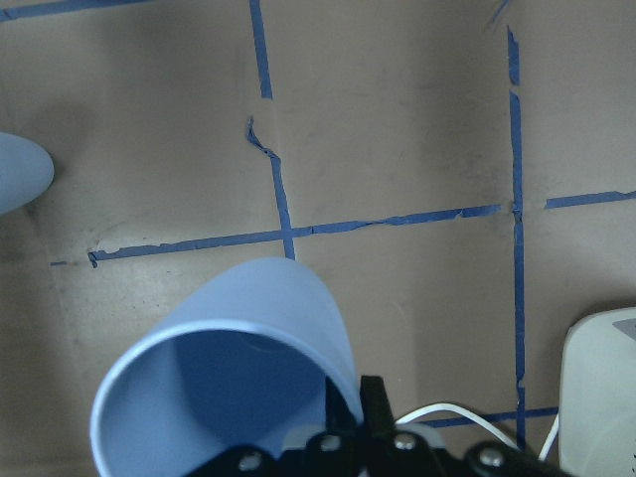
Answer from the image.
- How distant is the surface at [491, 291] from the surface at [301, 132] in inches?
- Looks like 10.2 inches.
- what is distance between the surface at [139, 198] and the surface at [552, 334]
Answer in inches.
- Roughly 18.0 inches in a straight line.
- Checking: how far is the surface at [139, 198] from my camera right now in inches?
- It's 18.2 inches away.
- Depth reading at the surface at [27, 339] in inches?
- It's 19.6 inches away.
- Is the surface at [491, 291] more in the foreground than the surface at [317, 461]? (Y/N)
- N
